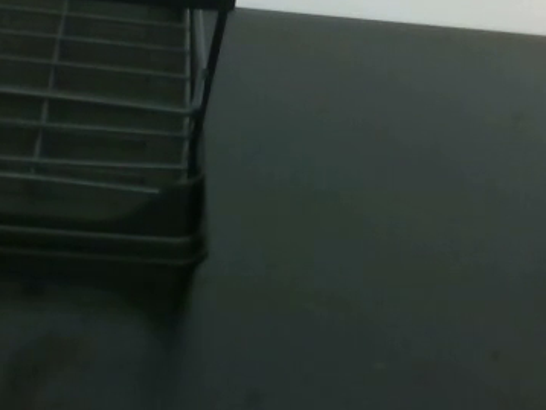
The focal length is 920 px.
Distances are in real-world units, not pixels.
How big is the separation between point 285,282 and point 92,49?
0.667 feet

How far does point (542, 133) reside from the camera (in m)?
0.567

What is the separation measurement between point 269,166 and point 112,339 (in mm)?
149

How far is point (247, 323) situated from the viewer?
0.399 metres

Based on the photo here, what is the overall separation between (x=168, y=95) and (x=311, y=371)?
200 mm

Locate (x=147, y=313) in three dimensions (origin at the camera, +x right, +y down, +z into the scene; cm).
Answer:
(-5.4, 4.6, 39.2)

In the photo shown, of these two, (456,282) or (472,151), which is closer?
(456,282)

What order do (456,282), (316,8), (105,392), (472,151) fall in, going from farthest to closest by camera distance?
1. (316,8)
2. (472,151)
3. (456,282)
4. (105,392)

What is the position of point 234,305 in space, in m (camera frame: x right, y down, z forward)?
(-0.017, 0.044, 0.406)

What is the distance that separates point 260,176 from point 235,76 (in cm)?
9.1

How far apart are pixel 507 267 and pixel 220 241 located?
0.142 meters

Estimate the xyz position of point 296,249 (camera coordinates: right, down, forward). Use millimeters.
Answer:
(11, 21, 444)

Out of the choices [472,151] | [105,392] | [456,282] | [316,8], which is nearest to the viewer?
[105,392]

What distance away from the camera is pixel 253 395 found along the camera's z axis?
370 millimetres

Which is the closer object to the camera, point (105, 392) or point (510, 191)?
point (105, 392)

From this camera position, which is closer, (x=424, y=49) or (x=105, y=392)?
(x=105, y=392)

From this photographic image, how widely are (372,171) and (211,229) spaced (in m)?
0.108

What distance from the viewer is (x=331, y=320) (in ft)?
1.350

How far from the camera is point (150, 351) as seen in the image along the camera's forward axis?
1.233 ft

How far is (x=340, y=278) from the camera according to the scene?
434mm

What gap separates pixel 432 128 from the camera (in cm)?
54.7

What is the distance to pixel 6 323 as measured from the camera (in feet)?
1.215

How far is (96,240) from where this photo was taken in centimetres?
41.3
